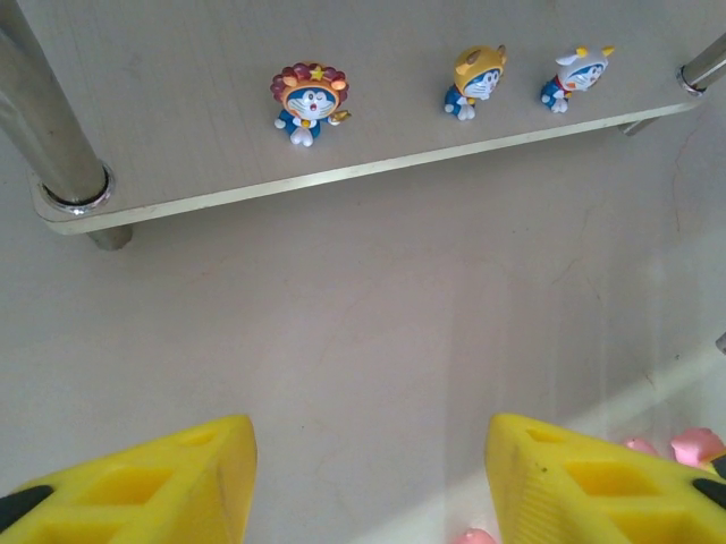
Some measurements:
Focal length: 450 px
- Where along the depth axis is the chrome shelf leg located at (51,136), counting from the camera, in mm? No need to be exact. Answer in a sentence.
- It's 162 millimetres away.
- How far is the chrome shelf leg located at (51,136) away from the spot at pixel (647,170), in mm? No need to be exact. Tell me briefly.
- Around 468 millimetres.
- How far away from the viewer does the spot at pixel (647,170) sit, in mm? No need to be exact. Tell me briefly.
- Somewhere near 423 millimetres.
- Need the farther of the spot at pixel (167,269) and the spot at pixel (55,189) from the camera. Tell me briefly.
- the spot at pixel (167,269)
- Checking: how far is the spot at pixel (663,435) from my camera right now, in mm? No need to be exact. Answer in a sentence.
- I'd say 339 millimetres.
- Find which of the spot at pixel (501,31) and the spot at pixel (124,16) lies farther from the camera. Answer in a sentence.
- I'd go with the spot at pixel (501,31).
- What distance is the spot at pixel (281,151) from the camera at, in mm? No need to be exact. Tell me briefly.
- Roughly 245 millimetres from the viewpoint.
